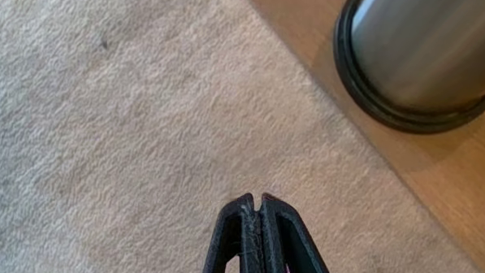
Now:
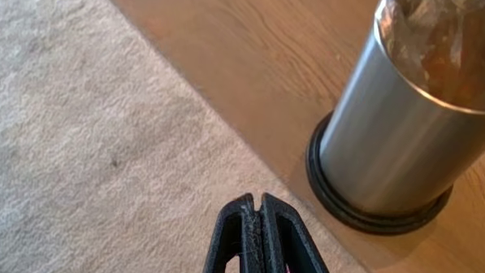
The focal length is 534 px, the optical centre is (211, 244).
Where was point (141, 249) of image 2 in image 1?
[139, 151]
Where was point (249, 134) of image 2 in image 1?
[266, 5]
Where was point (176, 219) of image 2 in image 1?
[179, 114]
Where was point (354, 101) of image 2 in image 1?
out of view
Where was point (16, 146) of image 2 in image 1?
out of view
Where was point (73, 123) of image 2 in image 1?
out of view
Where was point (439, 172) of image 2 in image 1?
out of view
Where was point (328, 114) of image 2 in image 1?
out of view
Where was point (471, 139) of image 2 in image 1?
out of view
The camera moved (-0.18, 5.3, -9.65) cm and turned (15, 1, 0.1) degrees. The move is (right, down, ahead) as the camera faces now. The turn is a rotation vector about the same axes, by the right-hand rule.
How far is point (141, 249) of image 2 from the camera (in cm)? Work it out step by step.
Same point in image 1: (139, 151)
Lens distortion: small
Without the rotation = (139, 151) rotated by (-15, -1, -0.1) degrees = (130, 292)
Shift in y = 292 - 249 = 43 px
Pixels from centre = 292 - 244 = 48 px
Depth = (focal length * move down - pixels from centre * move ahead) / shift = (534 * 5.3 - 48 * (-9.65)) / 43 = (2830.2 - (-463.2)) / 43 = 3293.4 / 43 = 76.6 cm
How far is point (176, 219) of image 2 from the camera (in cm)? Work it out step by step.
Same point in image 1: (179, 114)
Lens distortion: small
Without the rotation = (179, 114) rotated by (-15, -1, -0.1) degrees = (171, 256)
Shift in y = 256 - 219 = 37 px
Pixels from centre = 256 - 244 = 12 px
Depth = (focal length * move down - pixels from centre * move ahead) / shift = (534 * 5.3 - 12 * (-9.65)) / 37 = (2830.2 - (-115.8)) / 37 = 2946 / 37 = 79.6 cm
